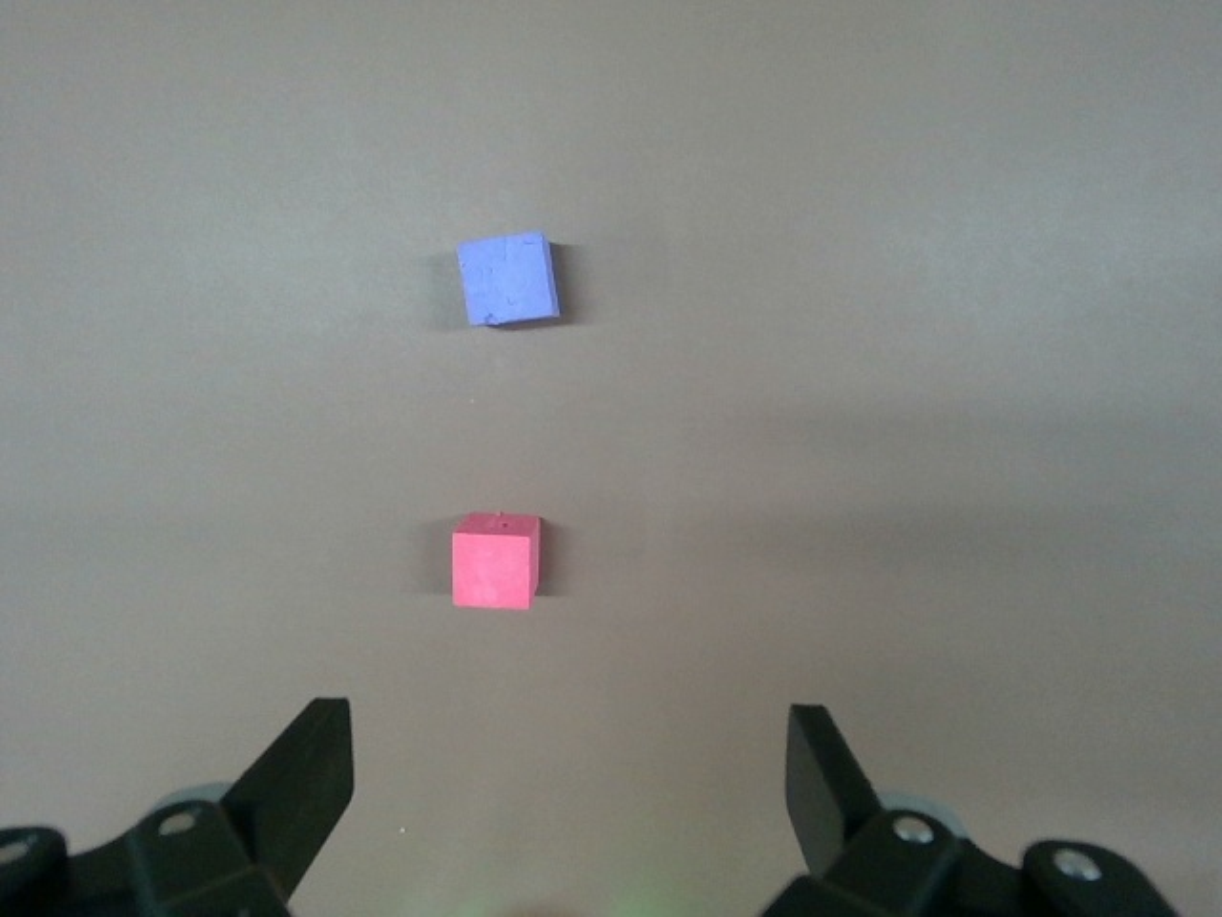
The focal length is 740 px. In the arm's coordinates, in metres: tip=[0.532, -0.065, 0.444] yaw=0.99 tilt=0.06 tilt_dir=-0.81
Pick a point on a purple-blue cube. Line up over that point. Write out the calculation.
Purple-blue cube: pixel (506, 268)
Spot straight below the gripper: (611, 464)
Gap right in the image ≈ -0.069 m
Gap up in the image ≈ 0.151 m
Image right, in the arm's axes = (cos(yaw), sin(yaw)) = (cos(0.99), sin(0.99)) = (0.549, 0.836)
Image up, in the arm's axes = (-sin(yaw), cos(yaw)) = (-0.836, 0.549)
Move = gap right · image right + gap up · image up = -0.069 · (0.549, 0.836) + 0.151 · (-0.836, 0.549) = (-0.164, 0.025) m
New position = tip + move = (0.532, -0.065) + (-0.164, 0.025) = (0.368, -0.040) m
Distance to move = √((-0.164)² + 0.025²) = 0.166 m
Lined up before the move (within 0.02 m)? 0.166 ≥ 0.02, so no
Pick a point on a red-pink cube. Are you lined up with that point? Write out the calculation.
Red-pink cube: pixel (493, 543)
Spot straight below the gripper: (611, 464)
Gap right in the image ≈ -0.089 m
Gap up in the image ≈ -0.051 m
Image right, in the arm's axes = (cos(yaw), sin(yaw)) = (cos(0.99), sin(0.99)) = (0.549, 0.836)
Image up, in the arm's axes = (-sin(yaw), cos(yaw)) = (-0.836, 0.549)
Move = gap right · image right + gap up · image up = -0.089 · (0.549, 0.836) + (-0.051) · (-0.836, 0.549) = (-0.006, -0.102) m
New position = tip + move = (0.532, -0.065) + (-0.006, -0.102) = (0.526, -0.167) m
Distance to move = √((-0.006)² + (-0.102)²) = 0.102 m
Lined up (within 0.02 m)? 0.102 ≥ 0.02, so no
